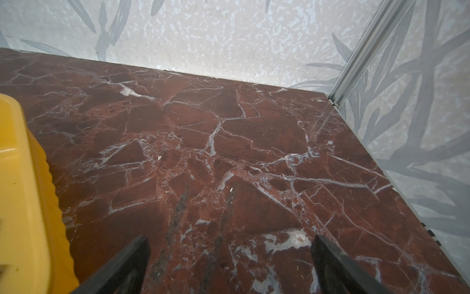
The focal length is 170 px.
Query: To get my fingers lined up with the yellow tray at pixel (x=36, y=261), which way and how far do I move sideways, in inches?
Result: 3.9 left
